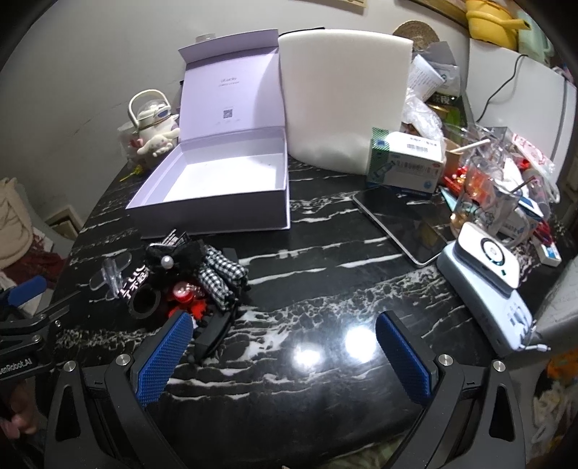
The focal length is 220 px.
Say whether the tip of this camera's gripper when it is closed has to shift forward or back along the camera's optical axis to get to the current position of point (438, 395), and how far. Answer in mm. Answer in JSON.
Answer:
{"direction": "back", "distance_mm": 84}

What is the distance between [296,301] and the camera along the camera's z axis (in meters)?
0.210

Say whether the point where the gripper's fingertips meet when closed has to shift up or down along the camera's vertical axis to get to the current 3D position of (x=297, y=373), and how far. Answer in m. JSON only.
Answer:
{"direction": "down", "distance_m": 0.069}

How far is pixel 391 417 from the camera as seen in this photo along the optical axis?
0.125 meters

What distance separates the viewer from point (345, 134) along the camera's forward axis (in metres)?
0.317

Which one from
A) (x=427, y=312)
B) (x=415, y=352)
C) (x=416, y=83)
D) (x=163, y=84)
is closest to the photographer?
(x=415, y=352)

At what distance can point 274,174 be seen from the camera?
14.29 inches

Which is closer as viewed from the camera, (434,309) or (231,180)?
(434,309)

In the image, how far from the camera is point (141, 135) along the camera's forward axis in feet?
1.151

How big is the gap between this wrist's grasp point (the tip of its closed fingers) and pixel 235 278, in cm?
7.0

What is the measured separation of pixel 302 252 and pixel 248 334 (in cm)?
10.9

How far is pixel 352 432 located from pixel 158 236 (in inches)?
12.84

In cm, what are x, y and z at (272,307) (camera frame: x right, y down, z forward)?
(-1.2, 5.9, 20.7)

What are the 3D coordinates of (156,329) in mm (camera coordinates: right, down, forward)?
(-133, 87, 193)

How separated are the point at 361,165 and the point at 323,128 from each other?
0.089m

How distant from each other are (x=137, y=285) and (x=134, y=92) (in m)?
0.649

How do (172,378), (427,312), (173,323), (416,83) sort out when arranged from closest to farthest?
(173,323)
(172,378)
(427,312)
(416,83)

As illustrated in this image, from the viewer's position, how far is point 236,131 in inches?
15.13

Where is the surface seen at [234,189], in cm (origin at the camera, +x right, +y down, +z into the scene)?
(-8.0, -9.1, 34.3)

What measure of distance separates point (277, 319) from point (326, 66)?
1.135 feet

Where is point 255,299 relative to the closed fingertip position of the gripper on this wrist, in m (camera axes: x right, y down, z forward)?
(-0.030, 0.016, 0.085)

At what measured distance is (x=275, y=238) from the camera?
0.880 ft

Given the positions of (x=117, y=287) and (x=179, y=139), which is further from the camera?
(x=179, y=139)

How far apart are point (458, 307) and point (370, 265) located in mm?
118

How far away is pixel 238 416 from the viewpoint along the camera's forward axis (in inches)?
5.47

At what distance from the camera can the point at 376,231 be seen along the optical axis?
0.265 meters

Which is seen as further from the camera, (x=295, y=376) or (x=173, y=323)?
(x=295, y=376)
